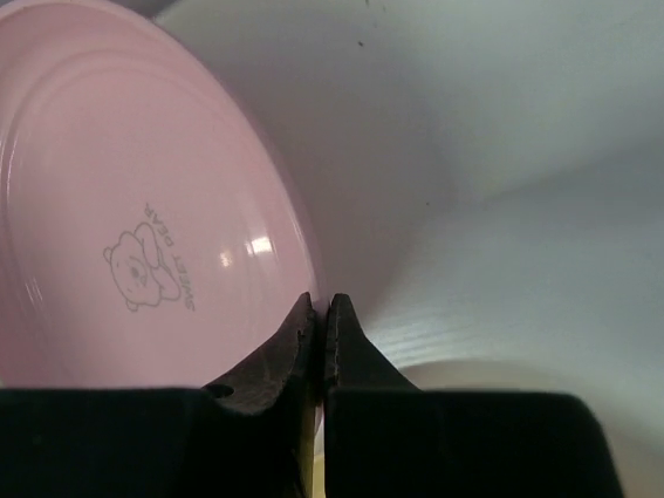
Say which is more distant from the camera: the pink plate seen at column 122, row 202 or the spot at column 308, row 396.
The pink plate seen at column 122, row 202 is more distant.
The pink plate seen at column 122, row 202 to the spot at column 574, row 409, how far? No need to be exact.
Straight line: 18 centimeters.
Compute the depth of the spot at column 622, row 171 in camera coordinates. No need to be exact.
I'd estimate 15 centimeters.
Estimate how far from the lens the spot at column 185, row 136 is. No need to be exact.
It's roughly 16 centimeters from the lens.
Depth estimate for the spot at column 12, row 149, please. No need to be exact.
Depth: 19 centimeters.
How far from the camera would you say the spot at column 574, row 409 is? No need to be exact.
I'd say 3 centimeters.
